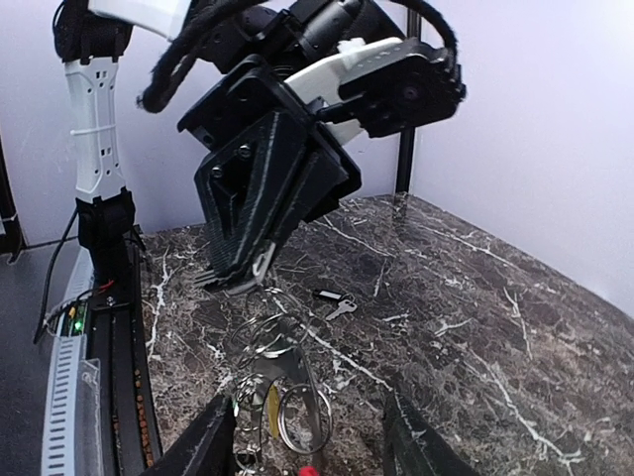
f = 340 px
Input: I'm aiming for the silver key at pixel 347,306: left or right from here?
Output: Right
Input: How far must the end effector move forward until its tips are level with the silver key at pixel 347,306?
Output: 30.9 cm
